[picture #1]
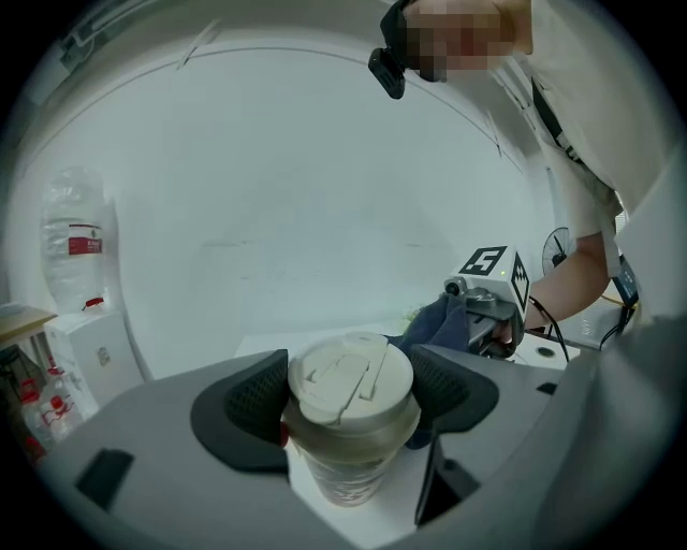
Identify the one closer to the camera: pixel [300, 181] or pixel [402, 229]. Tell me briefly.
Pixel [300, 181], by the look of it.
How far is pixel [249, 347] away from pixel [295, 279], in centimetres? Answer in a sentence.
I'd say 27.1 centimeters.
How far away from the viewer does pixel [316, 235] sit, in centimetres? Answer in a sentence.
Pixel [316, 235] sits about 54.6 centimeters away.
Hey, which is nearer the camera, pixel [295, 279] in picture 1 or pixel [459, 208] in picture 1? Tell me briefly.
Pixel [295, 279] in picture 1, I think.
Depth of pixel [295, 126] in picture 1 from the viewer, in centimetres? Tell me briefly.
Somewhere near 48.8 centimeters.
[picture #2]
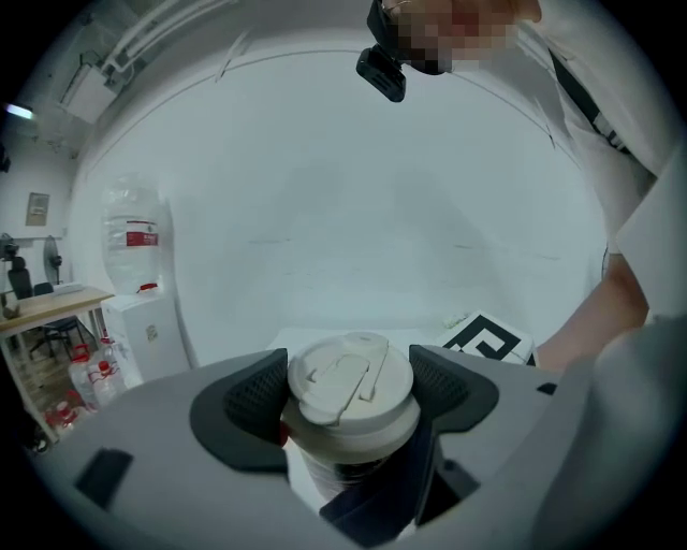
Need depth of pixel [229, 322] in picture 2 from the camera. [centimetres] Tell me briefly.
About 57.2 centimeters from the camera.
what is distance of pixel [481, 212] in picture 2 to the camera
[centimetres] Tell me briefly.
About 52.6 centimeters.
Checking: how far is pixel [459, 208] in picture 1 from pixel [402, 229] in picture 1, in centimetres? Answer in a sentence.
It's about 38.4 centimeters.
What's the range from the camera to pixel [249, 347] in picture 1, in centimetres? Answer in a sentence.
The camera is 44.7 centimeters from pixel [249, 347] in picture 1.
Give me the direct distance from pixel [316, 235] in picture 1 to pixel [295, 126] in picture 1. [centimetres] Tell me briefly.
Approximately 45.8 centimeters.
